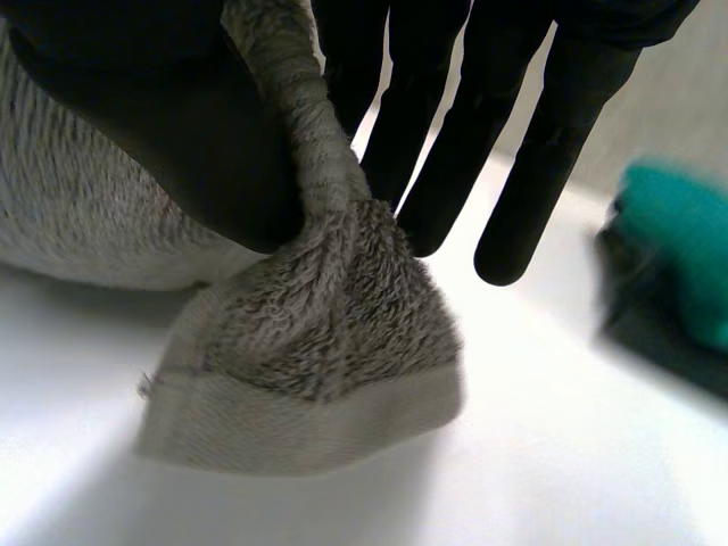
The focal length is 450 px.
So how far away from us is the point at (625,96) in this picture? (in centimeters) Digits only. 56.5
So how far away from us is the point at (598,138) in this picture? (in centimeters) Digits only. 59.7
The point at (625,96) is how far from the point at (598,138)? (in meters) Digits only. 0.057
